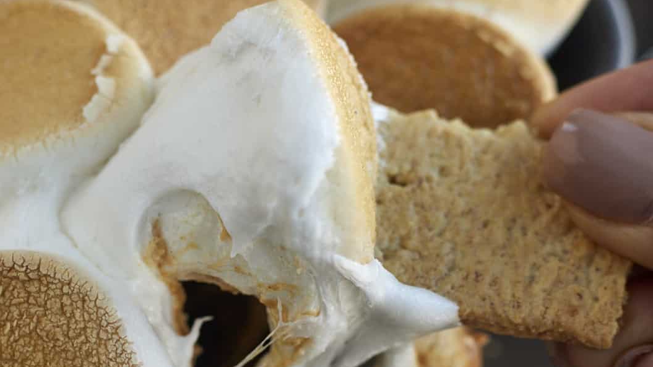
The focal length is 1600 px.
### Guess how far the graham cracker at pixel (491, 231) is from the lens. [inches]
7.2

